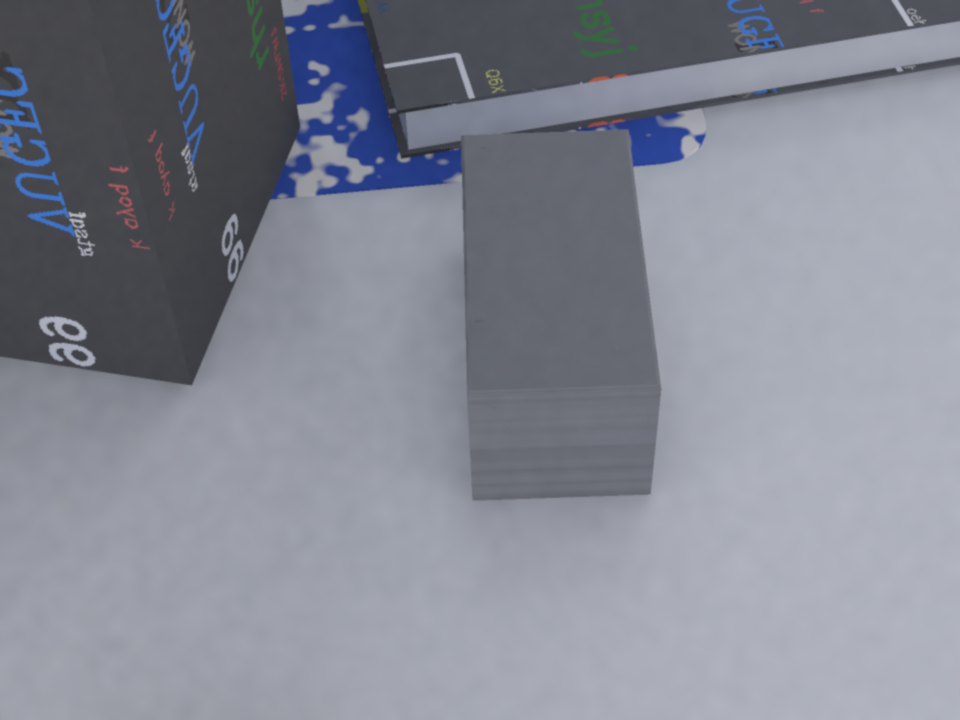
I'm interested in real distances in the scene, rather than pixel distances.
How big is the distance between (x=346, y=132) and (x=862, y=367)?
124 mm

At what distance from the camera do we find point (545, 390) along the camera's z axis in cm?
25.6

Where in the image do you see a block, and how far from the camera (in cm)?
(557, 318), 26.5 cm

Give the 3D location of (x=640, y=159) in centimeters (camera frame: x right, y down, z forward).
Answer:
(3.5, -4.3, 33.5)

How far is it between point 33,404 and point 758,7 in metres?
0.179

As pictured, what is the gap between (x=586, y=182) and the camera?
0.287 metres

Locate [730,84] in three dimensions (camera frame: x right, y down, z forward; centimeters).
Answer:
(5.6, -6.1, 34.4)

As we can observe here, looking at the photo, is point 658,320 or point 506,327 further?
point 658,320

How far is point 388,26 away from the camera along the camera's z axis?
0.345 m

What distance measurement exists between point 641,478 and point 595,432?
0.65 inches

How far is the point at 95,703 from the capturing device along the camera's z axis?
0.256 m

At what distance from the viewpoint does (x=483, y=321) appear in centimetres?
26.5

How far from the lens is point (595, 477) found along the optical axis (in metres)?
0.274

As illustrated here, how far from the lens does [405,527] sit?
0.276m

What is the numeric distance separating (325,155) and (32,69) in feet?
0.341

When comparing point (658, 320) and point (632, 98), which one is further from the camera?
point (632, 98)

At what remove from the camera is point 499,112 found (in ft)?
1.100

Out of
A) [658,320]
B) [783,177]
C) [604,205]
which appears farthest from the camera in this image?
[783,177]
